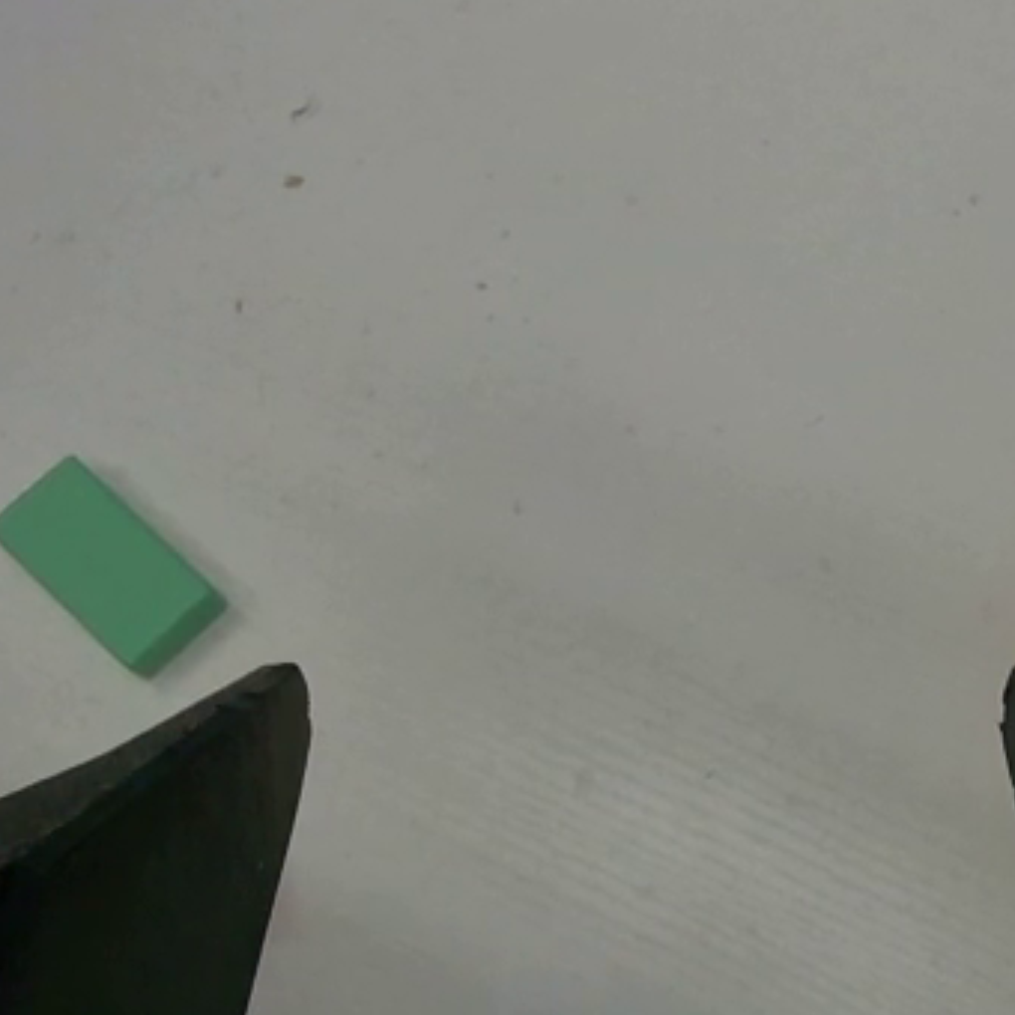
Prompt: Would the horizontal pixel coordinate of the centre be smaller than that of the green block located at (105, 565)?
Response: No.

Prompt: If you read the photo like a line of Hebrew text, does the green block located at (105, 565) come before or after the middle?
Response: After.

